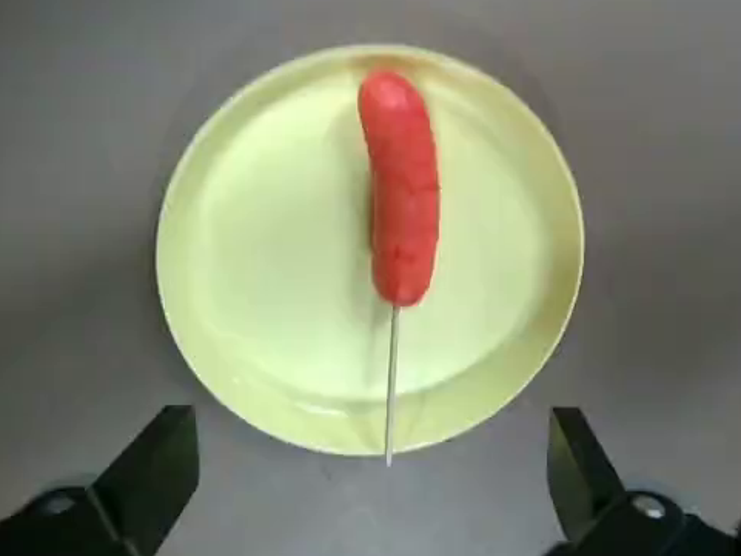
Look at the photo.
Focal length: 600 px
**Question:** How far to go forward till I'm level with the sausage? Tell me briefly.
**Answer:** Looks like 9.0 centimetres.

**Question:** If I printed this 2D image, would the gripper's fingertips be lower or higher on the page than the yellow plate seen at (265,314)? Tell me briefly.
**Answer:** In the 2D image, the gripper's fingertips appear lower than the yellow plate seen at (265,314).

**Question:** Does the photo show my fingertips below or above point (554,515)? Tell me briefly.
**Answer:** In the photo, the fingertips are above point (554,515).

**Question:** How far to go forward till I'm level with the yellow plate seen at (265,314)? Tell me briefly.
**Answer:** Looks like 11.5 centimetres.

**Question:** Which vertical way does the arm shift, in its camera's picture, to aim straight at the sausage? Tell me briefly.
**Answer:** Looks like up.

